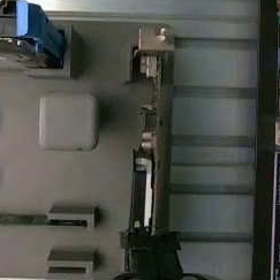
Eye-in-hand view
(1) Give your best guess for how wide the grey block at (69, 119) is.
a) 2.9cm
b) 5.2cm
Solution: a
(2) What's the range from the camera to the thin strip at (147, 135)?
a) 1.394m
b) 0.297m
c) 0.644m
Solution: b
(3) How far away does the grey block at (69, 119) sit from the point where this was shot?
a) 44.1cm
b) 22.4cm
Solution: b
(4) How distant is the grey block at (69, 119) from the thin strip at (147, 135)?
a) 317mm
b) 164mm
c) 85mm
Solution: c
